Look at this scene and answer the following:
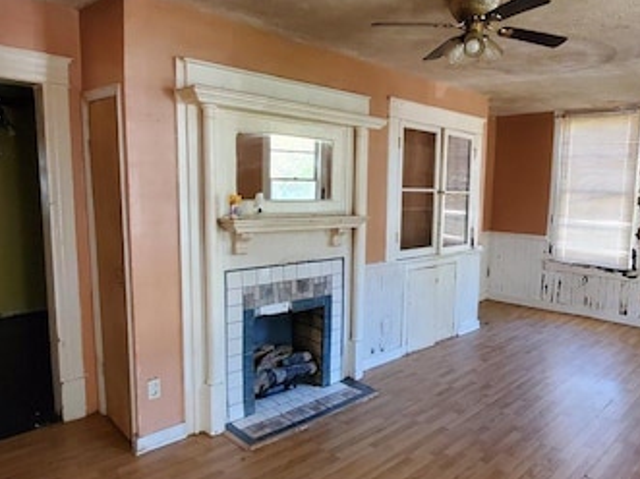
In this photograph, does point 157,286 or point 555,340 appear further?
point 555,340

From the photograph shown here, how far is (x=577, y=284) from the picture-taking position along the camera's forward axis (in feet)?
17.7

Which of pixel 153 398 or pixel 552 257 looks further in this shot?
pixel 552 257

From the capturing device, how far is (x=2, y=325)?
5.23 meters

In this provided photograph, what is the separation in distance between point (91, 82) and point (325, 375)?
2.38 meters

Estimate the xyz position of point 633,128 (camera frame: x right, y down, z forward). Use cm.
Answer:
(335, -119, 485)

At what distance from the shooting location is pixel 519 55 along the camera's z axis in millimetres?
3266

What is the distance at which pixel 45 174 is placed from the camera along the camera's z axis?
306 centimetres

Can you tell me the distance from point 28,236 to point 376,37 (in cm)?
436

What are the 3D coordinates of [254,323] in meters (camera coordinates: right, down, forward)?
(-0.42, 0.58, 3.47)

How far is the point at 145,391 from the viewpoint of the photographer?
287cm

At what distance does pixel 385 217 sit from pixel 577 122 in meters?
2.95

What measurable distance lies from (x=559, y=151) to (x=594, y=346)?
7.64ft

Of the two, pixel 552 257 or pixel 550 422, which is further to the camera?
pixel 552 257

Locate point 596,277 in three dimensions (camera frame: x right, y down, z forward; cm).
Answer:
(316, 43, 522)

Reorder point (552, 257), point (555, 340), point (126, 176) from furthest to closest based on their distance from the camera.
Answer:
point (552, 257) > point (555, 340) > point (126, 176)

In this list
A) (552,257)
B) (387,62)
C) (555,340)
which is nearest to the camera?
(387,62)

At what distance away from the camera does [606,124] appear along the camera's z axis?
5.06 metres

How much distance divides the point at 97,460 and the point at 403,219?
8.99 ft

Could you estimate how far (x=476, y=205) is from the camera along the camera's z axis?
15.9 feet

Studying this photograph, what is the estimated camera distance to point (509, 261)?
6.03m

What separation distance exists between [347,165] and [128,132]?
4.71 ft

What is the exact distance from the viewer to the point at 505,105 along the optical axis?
207 inches
